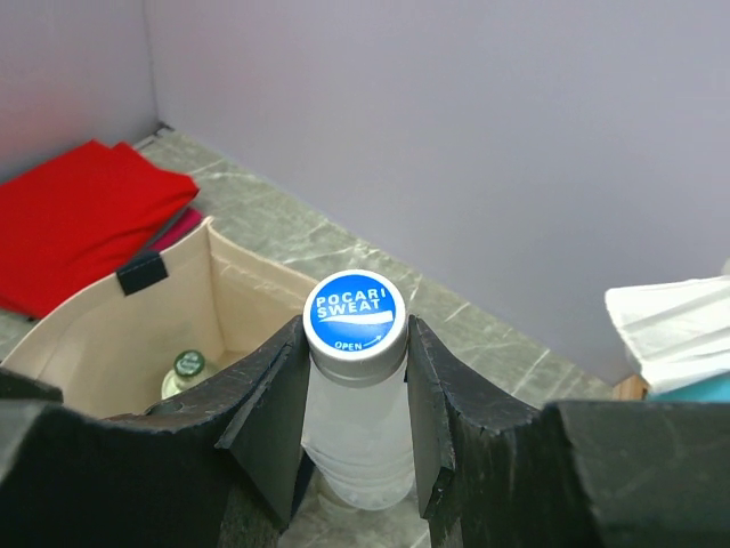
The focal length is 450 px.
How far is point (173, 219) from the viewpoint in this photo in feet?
2.221

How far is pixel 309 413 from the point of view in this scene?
175 millimetres

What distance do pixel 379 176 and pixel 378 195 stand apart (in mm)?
36

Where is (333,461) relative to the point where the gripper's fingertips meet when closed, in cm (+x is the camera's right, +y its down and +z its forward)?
(-1.4, 7.1, 6.1)

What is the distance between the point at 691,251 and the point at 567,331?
216 mm

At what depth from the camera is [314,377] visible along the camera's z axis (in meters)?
0.147

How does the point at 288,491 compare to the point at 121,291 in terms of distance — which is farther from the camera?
the point at 121,291

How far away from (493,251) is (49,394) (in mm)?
559

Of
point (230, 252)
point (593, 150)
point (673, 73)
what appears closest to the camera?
point (230, 252)

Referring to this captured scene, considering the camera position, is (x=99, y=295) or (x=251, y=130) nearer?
(x=99, y=295)

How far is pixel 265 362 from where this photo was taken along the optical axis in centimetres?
10.1

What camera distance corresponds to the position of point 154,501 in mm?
52

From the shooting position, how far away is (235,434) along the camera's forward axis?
7.0 centimetres

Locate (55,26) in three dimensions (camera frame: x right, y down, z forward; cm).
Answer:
(-44.1, -33.8, 61.4)

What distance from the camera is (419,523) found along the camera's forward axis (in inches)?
20.98

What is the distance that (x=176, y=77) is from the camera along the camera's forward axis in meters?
0.772

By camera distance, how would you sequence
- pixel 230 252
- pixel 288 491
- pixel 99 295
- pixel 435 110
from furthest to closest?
pixel 435 110
pixel 230 252
pixel 99 295
pixel 288 491

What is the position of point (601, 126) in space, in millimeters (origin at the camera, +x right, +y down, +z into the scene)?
(258, -164, 503)

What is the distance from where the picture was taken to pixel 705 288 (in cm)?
35.0

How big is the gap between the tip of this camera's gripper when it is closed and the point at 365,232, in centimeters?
63.3

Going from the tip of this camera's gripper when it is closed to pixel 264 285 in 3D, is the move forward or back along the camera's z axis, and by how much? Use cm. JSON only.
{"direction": "forward", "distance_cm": 25.9}

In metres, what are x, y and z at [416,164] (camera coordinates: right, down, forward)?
(0.063, -0.153, 0.648)

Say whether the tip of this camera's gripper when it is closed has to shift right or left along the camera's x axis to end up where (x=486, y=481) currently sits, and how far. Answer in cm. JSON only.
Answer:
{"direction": "right", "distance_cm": 1.8}

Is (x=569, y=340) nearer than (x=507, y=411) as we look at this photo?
No

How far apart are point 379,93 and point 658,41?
12.74 inches

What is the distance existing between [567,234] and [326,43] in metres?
0.414

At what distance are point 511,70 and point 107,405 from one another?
1.815ft
